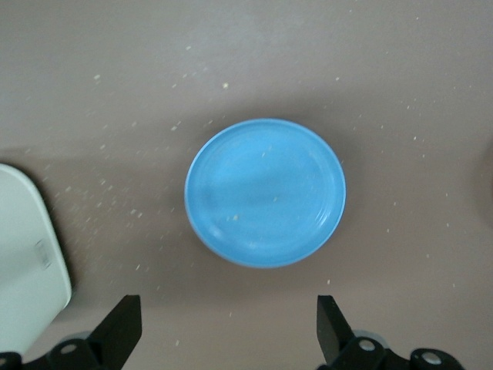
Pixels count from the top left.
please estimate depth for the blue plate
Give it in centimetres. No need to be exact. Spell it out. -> Thirty-eight centimetres
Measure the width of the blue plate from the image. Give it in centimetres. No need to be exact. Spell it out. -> Twenty centimetres
